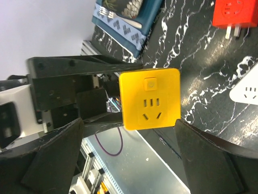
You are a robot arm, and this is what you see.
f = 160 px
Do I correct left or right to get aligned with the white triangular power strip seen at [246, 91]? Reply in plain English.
Relative to the end effector, the white triangular power strip seen at [246, 91] falls on the right.
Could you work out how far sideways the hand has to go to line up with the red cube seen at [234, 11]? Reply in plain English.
Measured left/right from the fingertips, the red cube seen at [234, 11] sits 174 mm to the right.
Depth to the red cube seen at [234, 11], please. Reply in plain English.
The image puts the red cube seen at [234, 11] at a depth of 256 mm.
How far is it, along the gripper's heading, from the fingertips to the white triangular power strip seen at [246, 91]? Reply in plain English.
The along-axis distance from the fingertips to the white triangular power strip seen at [246, 91] works out to 111 mm.
